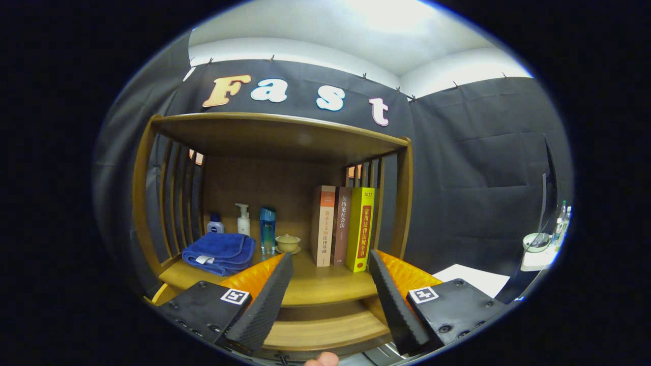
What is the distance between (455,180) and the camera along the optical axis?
1.031 metres

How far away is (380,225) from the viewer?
428 mm

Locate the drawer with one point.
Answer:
(326, 330)

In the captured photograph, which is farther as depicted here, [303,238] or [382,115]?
[382,115]

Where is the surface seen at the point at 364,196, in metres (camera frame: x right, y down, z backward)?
(0.091, 0.020, -0.440)

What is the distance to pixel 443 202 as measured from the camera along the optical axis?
1111mm

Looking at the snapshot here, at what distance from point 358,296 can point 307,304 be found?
0.118 metres

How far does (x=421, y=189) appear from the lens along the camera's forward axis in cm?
132.1

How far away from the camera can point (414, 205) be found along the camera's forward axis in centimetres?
134.3

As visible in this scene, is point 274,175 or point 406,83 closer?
point 274,175

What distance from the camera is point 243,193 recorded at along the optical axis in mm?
557

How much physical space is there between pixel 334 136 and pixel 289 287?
41.0 centimetres

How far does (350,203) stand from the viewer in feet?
1.618

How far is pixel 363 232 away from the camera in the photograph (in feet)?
1.415

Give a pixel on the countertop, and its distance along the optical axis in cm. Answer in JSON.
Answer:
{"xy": [326, 284], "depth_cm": 35.5}

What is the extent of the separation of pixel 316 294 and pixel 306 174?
0.482 metres

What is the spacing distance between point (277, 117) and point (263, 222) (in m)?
0.401

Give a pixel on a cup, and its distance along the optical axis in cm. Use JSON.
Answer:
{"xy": [288, 243], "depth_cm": 51.8}

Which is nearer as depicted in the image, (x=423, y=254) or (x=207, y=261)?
(x=207, y=261)

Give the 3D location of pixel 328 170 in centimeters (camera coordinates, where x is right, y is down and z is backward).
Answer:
(-1.0, -9.0, -67.4)

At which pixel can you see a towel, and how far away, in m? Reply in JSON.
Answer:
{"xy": [219, 253], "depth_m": 0.326}
